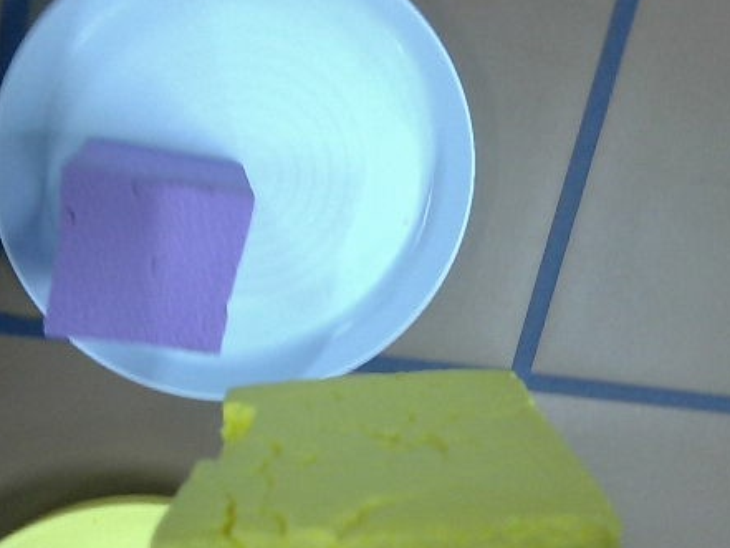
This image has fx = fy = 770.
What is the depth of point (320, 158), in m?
0.330
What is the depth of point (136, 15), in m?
0.298
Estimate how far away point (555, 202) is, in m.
0.359
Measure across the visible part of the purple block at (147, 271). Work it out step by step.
True size ≈ 7.8 cm
Edge pixels: (139, 343), (162, 149)
Size in the image = sqrt((162 - 139)^2 + (343 - 149)^2) = 195 px
